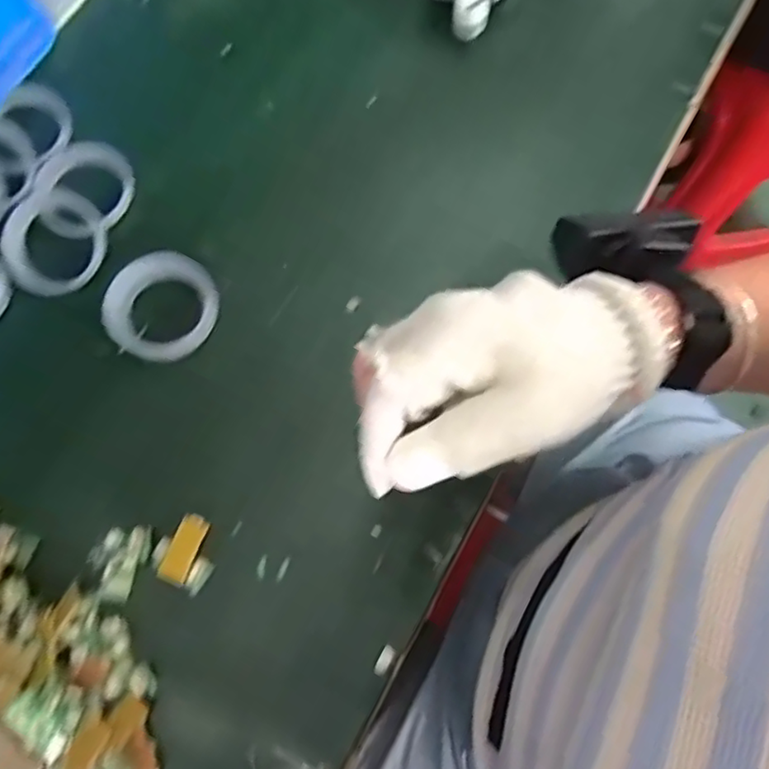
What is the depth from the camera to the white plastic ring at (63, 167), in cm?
39.1
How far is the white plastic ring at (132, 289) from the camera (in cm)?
36.7
